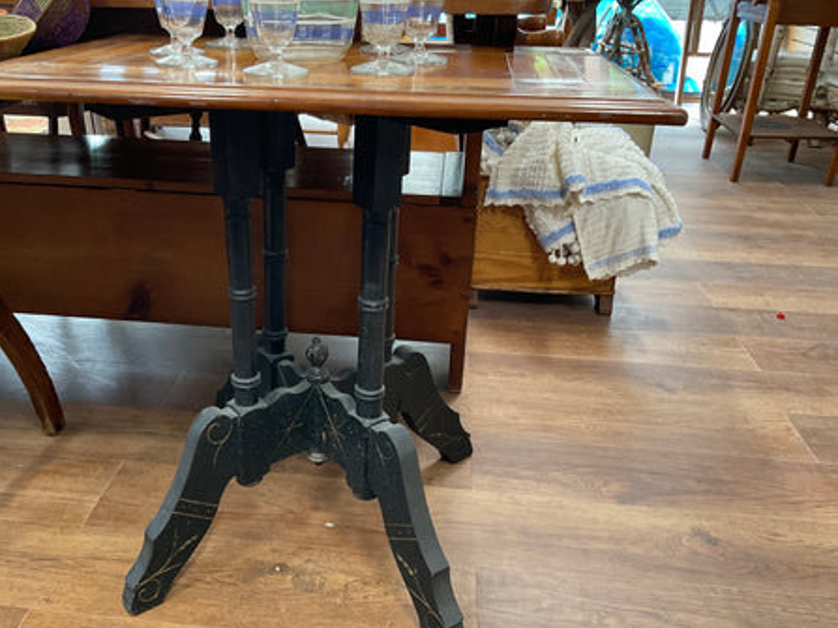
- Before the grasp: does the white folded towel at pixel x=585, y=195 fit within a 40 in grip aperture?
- yes
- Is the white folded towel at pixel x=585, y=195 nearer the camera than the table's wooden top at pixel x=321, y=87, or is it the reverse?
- The table's wooden top is in front.
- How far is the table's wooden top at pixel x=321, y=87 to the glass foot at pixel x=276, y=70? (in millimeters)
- ~87 mm
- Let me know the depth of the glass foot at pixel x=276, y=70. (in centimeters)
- It's about 146.4 cm away.
